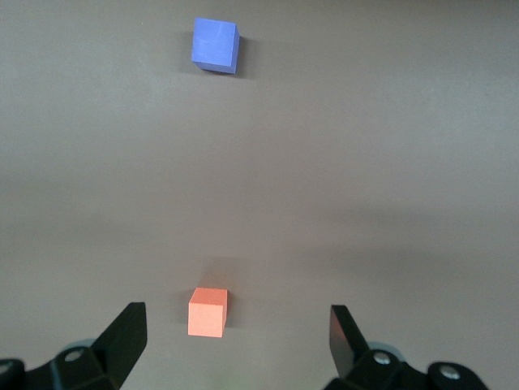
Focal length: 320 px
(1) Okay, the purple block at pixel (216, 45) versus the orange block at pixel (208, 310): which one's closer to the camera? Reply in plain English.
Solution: Closer: the purple block
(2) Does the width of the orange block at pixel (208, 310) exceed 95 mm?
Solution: no
